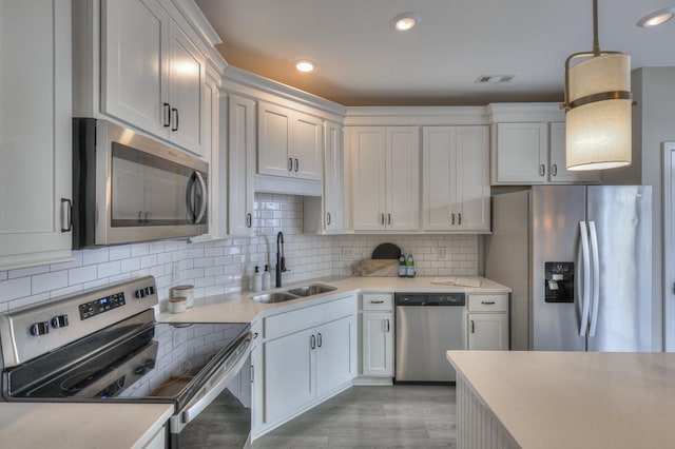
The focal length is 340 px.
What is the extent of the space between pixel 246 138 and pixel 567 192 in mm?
2506

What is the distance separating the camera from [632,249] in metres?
2.58

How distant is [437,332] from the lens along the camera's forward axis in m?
2.98

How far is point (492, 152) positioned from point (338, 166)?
152 centimetres

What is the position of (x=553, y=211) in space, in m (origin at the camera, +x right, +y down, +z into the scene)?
(1.67, -0.10, 2.59)

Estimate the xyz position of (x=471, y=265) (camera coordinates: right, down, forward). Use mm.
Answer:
(1436, 434, 3578)

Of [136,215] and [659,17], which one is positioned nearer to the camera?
[136,215]

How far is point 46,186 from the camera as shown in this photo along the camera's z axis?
0.97 metres

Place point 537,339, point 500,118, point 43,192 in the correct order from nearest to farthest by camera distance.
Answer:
point 43,192
point 537,339
point 500,118

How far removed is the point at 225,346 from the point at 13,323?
2.39ft

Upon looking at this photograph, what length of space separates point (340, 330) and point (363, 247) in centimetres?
107

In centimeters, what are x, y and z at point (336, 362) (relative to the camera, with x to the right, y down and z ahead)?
(0, 114, 278)

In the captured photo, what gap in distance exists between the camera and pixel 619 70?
3.55 feet

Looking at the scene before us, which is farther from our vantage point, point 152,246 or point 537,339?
point 537,339

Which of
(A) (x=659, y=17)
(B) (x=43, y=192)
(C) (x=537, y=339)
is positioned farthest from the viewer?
(C) (x=537, y=339)

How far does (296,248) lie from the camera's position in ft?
10.8

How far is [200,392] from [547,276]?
257 cm

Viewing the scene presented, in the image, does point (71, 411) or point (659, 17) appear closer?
point (71, 411)

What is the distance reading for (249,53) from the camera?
255 centimetres

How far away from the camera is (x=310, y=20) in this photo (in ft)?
6.93

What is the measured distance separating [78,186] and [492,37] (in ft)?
8.33

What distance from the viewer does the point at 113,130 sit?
114 cm

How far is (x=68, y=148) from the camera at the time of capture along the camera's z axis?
3.43 ft
